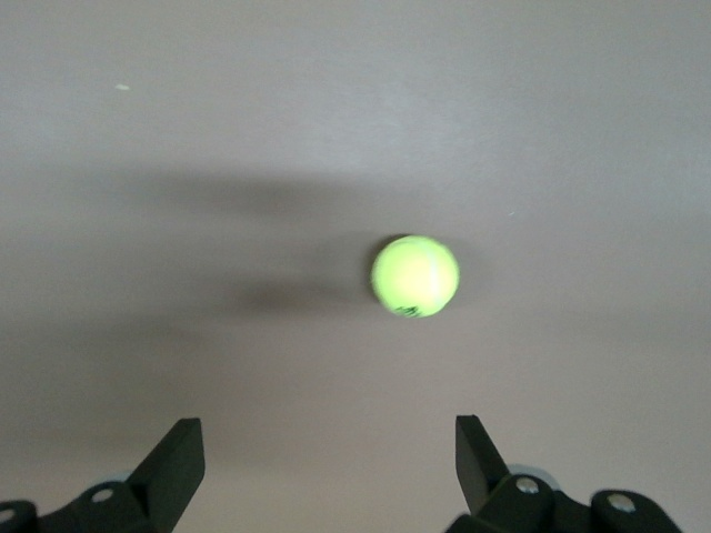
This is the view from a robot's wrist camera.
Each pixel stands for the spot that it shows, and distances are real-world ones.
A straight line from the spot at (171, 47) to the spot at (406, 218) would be 23 cm long.
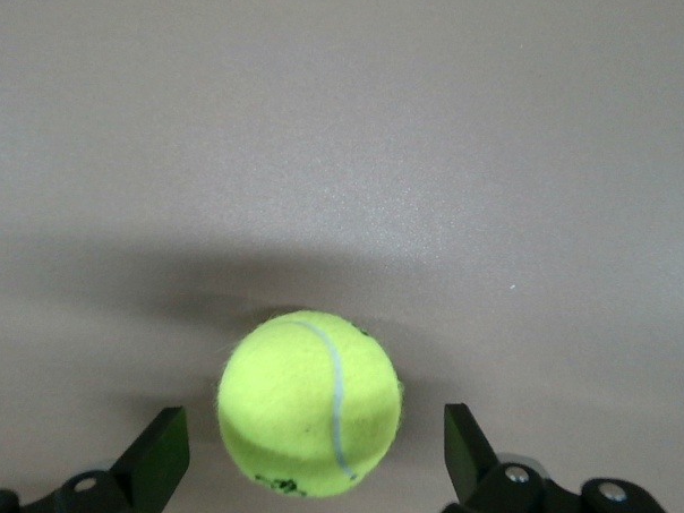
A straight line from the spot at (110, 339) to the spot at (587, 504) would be 18 cm long.
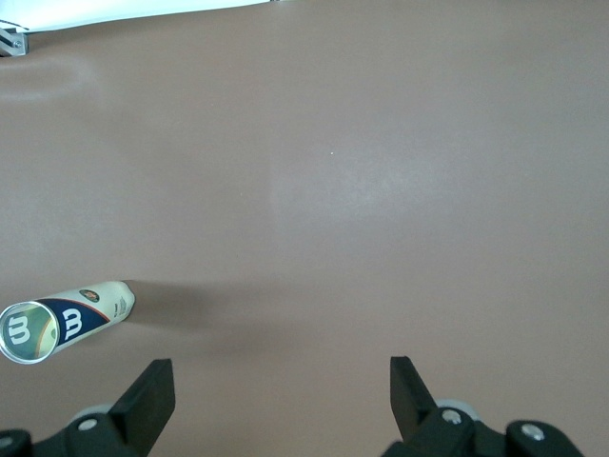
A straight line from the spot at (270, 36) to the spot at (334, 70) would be 13 cm long.
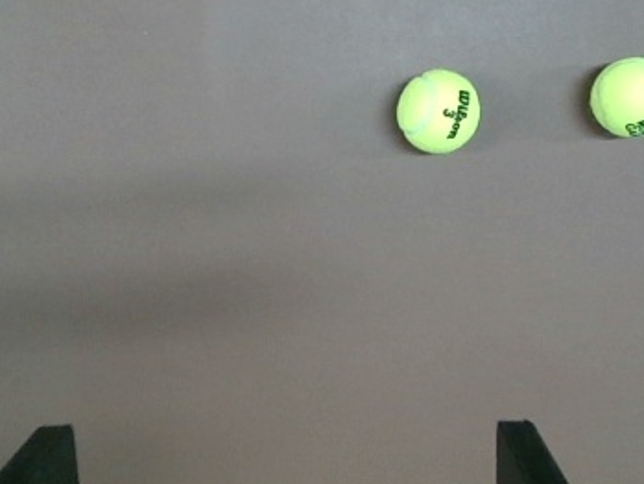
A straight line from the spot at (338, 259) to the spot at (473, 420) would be 20 cm long.
